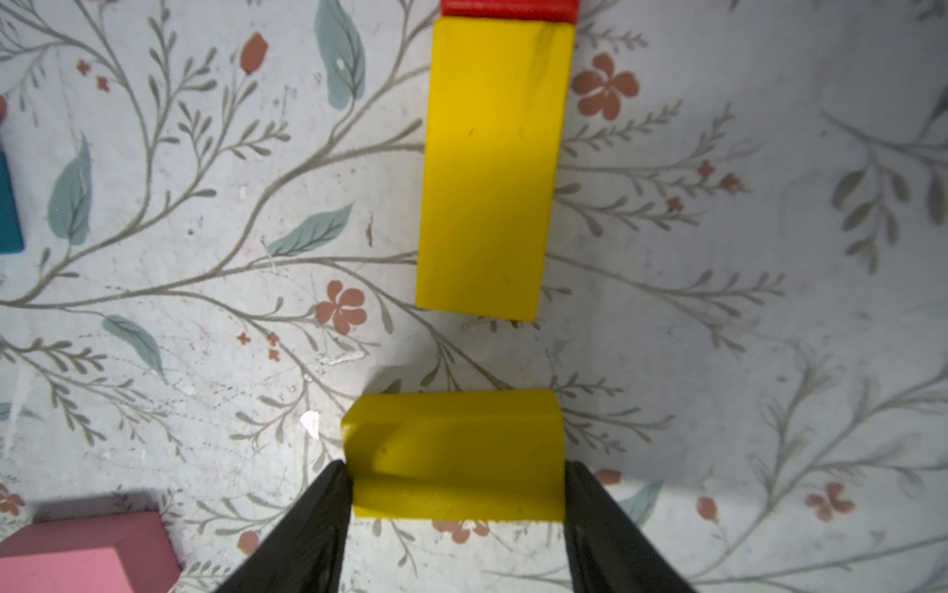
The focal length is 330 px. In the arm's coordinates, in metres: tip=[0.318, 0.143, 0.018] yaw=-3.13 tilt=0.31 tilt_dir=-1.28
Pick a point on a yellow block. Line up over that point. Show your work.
Yellow block: at (501, 63)
Going straight down, the gripper lands at: (461, 480)
Error right in the image ≈ 0.008 m
Error up in the image ≈ 0.099 m
Image right, in the arm's axes = (cos(yaw), sin(yaw)) = (cos(-3.13), sin(-3.13)) = (-1.000, -0.012)
Image up, in the arm's axes = (-sin(yaw), cos(yaw)) = (0.012, -1.000)
Move = error right * image right + error up * image up = 0.008 * (-1.000, -0.012) + 0.099 * (0.012, -1.000) = (-0.007, -0.099) m
Target = tip + move = (0.318, 0.143) + (-0.007, -0.099) = (0.311, 0.044) m
Distance to move = sqrt((-0.007)^2 + (-0.099)^2) = 0.099 m
Lined up before moving (within 0.02 m)? 0.099 >= 0.02, so no
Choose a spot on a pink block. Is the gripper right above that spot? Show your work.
Pink block: at (103, 554)
Going straight down, the gripper lands at: (461, 480)
Error right in the image ≈ -0.120 m
Error up in the image ≈ -0.035 m
Image right, in the arm's axes = (cos(yaw), sin(yaw)) = (cos(-3.13), sin(-3.13)) = (-1.000, -0.012)
Image up, in the arm's axes = (-sin(yaw), cos(yaw)) = (0.012, -1.000)
Move = error right * image right + error up * image up = -0.120 * (-1.000, -0.012) + (-0.035) * (0.012, -1.000) = (0.120, 0.036) m
Target = tip + move = (0.318, 0.143) + (0.120, 0.036) = (0.438, 0.179) m
Distance to move = sqrt(0.120^2 + 0.036^2) = 0.125 m
Lined up (within 0.02 m)? 0.125 >= 0.02, so no
